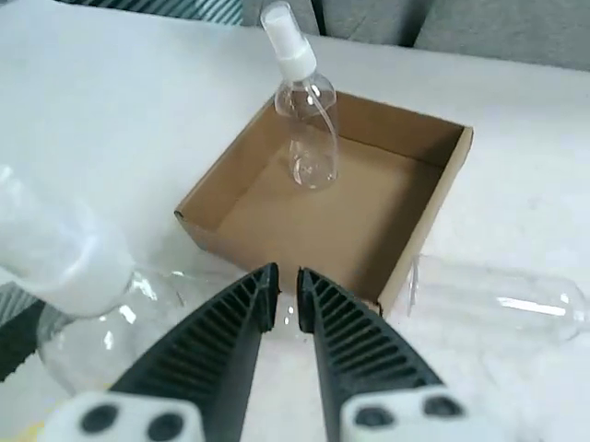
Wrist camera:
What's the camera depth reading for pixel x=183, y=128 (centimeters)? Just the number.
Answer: 41
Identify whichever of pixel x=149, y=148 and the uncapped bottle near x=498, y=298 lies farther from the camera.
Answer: pixel x=149, y=148
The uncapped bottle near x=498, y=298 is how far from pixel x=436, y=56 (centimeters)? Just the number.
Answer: 27
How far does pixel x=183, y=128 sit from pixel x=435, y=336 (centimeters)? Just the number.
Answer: 30
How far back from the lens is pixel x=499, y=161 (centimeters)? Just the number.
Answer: 35
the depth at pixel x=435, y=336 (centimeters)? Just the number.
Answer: 27
